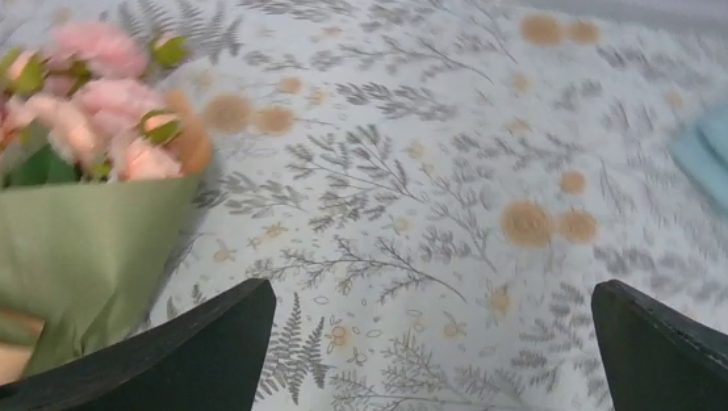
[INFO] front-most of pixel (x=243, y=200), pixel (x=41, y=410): Pixel (x=41, y=410).
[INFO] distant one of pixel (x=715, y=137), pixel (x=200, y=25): Pixel (x=200, y=25).
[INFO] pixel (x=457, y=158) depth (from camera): 18.0 in.
